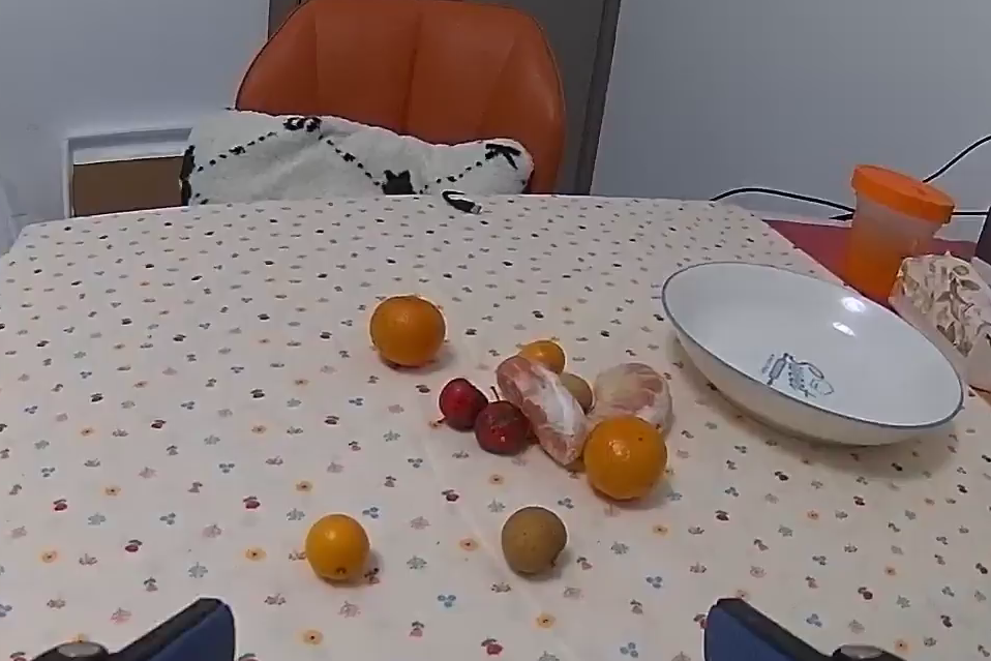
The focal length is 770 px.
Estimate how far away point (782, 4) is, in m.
1.244
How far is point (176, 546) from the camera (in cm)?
29.8
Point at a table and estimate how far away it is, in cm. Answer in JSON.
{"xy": [89, 314], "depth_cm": 44.8}
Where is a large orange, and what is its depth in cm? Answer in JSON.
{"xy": [624, 456], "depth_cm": 34.1}
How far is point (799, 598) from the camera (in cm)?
31.2
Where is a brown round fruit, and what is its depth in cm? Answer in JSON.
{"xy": [534, 539], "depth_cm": 30.2}
